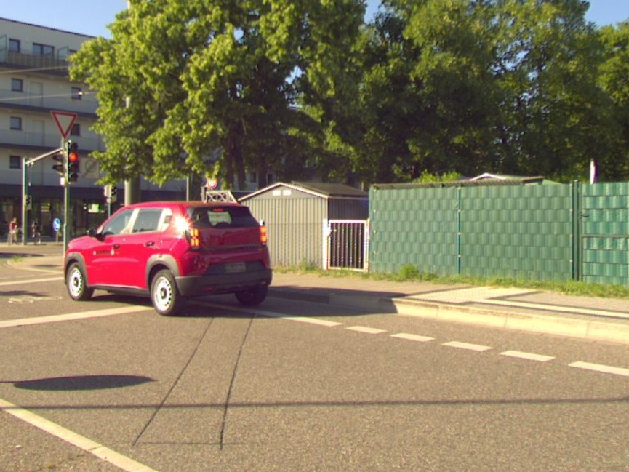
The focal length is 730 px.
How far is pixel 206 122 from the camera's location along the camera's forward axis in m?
18.1

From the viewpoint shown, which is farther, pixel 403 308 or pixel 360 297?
pixel 360 297

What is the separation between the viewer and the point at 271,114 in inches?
803

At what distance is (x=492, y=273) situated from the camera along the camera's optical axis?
12710 mm

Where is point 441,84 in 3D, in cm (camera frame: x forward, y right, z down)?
(2453, 421, -496)

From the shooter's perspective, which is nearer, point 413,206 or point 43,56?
point 413,206

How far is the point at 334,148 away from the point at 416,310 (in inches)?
694

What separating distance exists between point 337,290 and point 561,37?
860 inches

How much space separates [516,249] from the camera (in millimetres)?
12625

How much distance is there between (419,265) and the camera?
13.3 metres

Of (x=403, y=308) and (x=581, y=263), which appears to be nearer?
(x=403, y=308)

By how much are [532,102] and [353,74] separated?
1314cm

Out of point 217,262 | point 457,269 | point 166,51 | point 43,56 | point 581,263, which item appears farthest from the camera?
point 43,56

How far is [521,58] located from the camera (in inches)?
1302

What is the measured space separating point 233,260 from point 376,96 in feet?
61.9

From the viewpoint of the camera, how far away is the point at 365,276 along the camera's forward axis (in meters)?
13.6

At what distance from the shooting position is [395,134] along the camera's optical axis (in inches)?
1005

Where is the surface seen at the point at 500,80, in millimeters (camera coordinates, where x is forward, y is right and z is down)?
(29463, 7420, -6081)

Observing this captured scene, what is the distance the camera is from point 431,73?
24922mm

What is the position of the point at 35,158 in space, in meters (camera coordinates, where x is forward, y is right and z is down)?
(54.67, -21.67, -5.82)

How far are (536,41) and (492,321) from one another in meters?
22.6

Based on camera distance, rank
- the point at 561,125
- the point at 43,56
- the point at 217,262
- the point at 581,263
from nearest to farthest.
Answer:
the point at 217,262
the point at 581,263
the point at 561,125
the point at 43,56

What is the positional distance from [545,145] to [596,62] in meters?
4.76
